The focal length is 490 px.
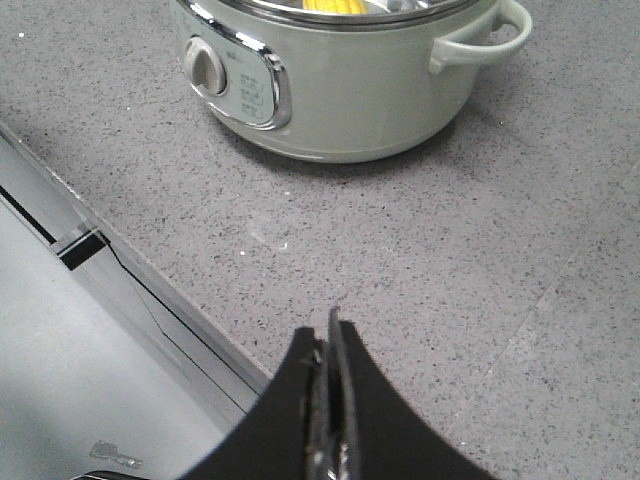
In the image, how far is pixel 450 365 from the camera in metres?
0.313

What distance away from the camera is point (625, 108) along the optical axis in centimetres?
45.4

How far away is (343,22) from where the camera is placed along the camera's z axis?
0.283 meters

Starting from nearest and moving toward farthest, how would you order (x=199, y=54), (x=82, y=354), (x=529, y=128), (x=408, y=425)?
(x=408, y=425) < (x=199, y=54) < (x=529, y=128) < (x=82, y=354)

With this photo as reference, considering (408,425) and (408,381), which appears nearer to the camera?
(408,425)

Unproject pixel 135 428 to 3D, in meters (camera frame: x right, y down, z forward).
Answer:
(-0.370, 0.408, 1.014)

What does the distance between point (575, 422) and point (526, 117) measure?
26.3 centimetres

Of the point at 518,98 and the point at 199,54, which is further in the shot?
the point at 518,98

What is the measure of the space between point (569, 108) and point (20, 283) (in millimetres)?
1216

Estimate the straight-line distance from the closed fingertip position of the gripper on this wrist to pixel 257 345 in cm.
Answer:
20.9

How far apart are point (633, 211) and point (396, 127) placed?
0.201m

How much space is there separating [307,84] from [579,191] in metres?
0.239

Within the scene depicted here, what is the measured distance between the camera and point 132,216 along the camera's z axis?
1.213 ft

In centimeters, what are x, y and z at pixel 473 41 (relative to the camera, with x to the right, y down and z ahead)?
(10.2, -12.1, 32.2)

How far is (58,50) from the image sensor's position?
475mm

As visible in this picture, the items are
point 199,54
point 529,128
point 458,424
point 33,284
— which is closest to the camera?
point 458,424

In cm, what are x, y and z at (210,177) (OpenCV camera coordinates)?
(-8.5, -4.1, 39.3)

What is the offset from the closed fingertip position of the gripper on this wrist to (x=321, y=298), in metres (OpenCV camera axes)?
(0.000, 0.016, 0.220)

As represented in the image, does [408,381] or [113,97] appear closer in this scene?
[408,381]

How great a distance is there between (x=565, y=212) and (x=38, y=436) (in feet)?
3.508

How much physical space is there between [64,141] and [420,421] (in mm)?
415

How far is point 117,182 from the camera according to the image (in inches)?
15.23

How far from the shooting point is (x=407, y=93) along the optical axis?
1.089 feet

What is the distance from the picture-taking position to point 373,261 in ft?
1.162

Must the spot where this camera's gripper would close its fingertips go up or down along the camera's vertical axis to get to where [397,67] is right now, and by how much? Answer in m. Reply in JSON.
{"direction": "up", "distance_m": 0.133}

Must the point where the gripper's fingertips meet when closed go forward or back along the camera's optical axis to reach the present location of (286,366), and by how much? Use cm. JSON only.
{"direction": "back", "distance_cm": 2.4}

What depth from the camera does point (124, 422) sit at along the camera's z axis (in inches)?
40.14
